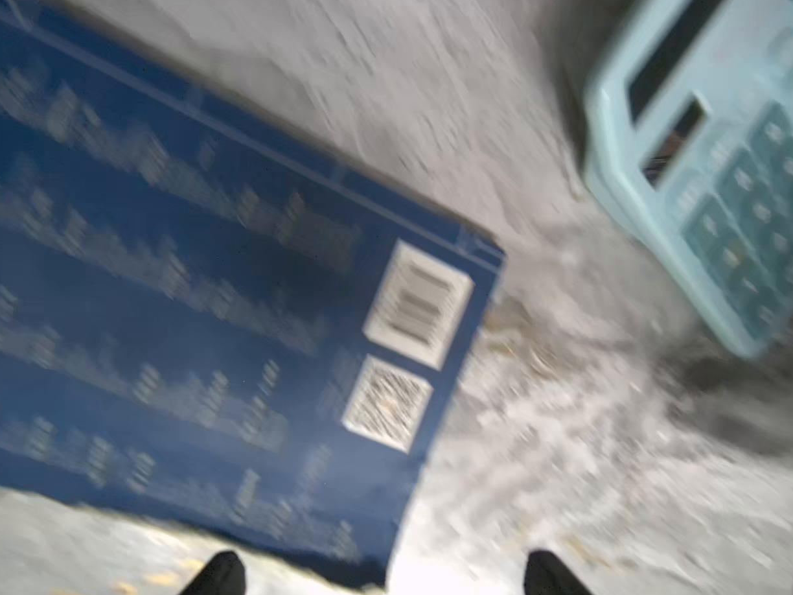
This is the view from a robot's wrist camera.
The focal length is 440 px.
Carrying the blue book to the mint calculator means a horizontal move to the right in the frame.
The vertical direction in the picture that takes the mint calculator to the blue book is down.
